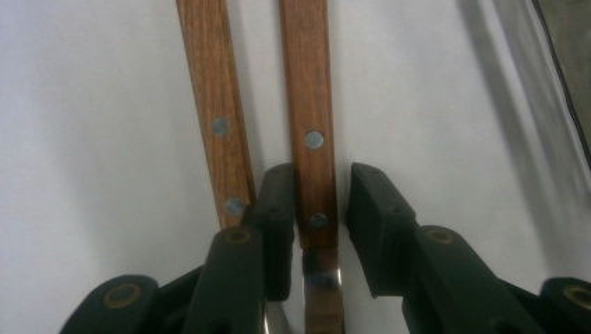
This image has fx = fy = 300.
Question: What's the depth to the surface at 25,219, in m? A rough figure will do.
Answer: approx. 0.11 metres

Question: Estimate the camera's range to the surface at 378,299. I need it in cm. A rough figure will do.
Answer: approx. 11 centimetres

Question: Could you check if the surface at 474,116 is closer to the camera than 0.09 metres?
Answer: no

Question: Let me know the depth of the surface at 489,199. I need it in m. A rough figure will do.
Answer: approx. 0.11 metres

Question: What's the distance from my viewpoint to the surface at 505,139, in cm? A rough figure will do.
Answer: approx. 11 centimetres

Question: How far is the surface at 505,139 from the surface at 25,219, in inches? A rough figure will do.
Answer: approx. 7 inches

